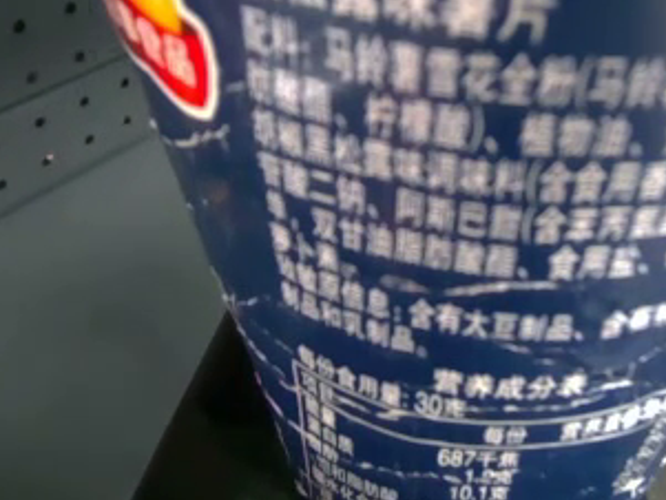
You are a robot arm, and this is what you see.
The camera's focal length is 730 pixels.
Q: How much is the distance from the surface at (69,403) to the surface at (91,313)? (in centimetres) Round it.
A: 4 cm
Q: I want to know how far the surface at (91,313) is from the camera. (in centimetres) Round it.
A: 31 cm
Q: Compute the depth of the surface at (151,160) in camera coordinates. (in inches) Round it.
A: 15 in
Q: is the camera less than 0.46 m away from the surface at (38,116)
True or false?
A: true
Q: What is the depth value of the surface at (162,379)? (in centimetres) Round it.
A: 30 cm
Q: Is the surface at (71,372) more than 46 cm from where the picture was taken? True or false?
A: false
